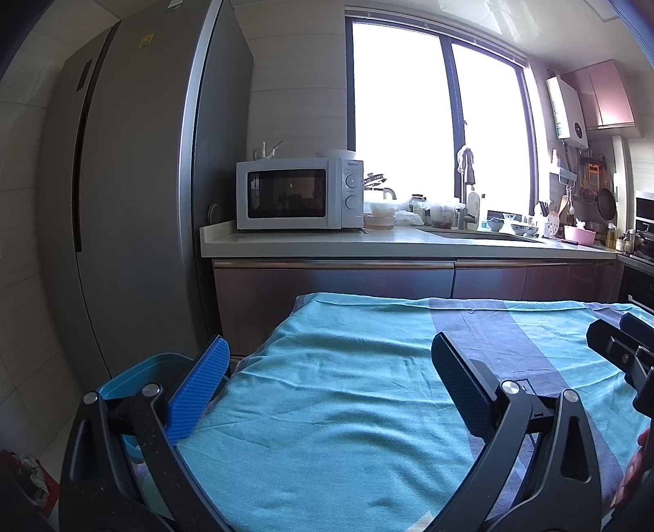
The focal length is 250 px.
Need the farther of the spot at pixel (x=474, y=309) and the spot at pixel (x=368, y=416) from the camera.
the spot at pixel (x=474, y=309)
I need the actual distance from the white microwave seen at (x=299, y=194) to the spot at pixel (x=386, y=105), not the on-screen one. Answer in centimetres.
roughly 87.7 cm
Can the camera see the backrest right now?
no
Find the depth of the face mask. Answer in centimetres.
I can't see the face mask here.
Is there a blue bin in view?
yes
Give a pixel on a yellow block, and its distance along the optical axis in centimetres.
I'd need a view that shows the yellow block, and this one doesn't.
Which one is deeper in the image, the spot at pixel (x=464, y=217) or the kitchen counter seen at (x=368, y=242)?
the spot at pixel (x=464, y=217)
